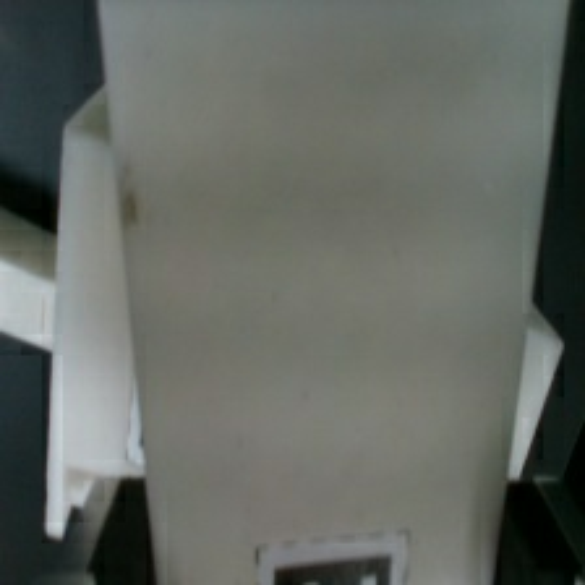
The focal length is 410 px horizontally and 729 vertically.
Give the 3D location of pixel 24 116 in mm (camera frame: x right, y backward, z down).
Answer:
(-134, -204, -48)

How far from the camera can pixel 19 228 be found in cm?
20.4

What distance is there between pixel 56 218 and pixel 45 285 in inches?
1.27

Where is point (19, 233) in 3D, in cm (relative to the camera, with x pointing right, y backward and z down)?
(-13.5, -20.1, -1.5)

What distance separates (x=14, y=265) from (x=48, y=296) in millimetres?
16

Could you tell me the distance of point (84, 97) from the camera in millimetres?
206

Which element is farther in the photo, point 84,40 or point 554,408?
point 554,408

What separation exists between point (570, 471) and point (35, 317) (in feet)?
1.117

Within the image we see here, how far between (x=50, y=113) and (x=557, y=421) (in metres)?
0.327

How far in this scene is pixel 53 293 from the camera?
0.193m

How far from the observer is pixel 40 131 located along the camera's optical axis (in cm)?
20.7

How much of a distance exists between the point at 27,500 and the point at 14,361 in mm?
54

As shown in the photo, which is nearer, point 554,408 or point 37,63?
point 37,63

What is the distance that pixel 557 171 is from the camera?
9.50 inches

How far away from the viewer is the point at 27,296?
192 mm

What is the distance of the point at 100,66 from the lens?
0.669 ft

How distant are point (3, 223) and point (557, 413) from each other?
0.337m

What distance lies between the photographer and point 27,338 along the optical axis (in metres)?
0.197

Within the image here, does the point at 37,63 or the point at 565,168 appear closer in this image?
the point at 37,63

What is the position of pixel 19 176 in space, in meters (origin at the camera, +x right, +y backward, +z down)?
(-0.141, -0.210, -0.032)

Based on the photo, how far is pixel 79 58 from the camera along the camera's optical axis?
202mm
